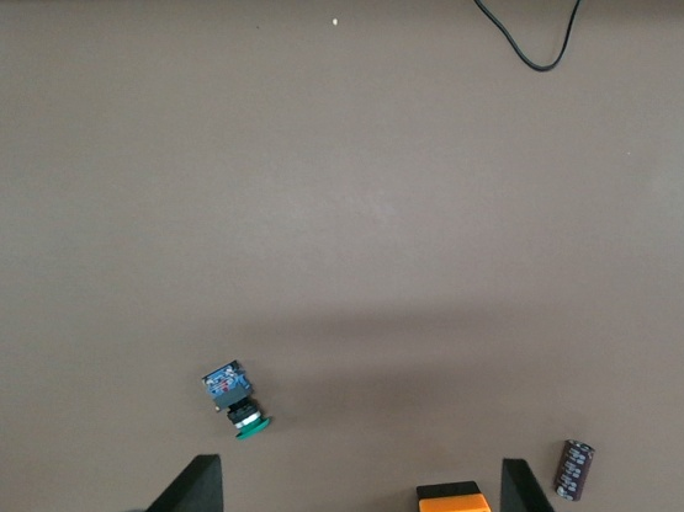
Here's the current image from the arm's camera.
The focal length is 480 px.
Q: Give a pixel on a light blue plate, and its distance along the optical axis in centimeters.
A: no light blue plate in this image
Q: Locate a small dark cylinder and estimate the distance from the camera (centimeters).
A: <574, 469>, 54.6 cm
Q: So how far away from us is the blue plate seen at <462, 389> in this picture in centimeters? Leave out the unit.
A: no blue plate in view
